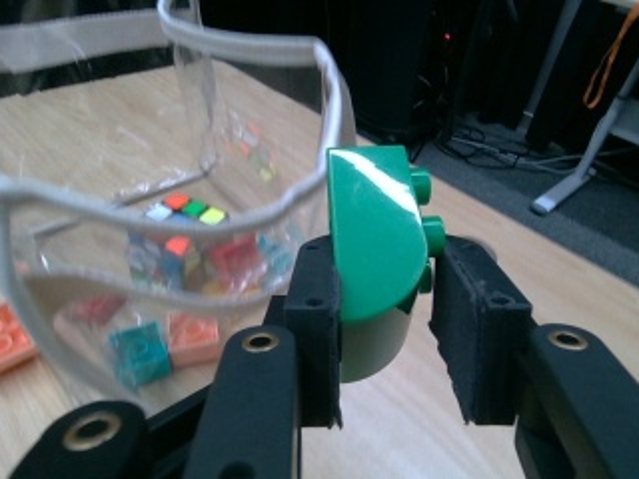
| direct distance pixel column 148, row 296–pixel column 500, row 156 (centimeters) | 202.6 |
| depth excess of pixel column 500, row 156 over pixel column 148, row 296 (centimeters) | 177.9 |
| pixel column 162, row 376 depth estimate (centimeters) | 29.1 |
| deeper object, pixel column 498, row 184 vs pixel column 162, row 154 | pixel column 498, row 184 |
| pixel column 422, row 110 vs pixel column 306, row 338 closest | pixel column 306, row 338 |
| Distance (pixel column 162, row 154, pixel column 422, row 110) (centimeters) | 158.4 |
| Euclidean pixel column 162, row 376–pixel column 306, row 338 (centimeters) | 25.1 |
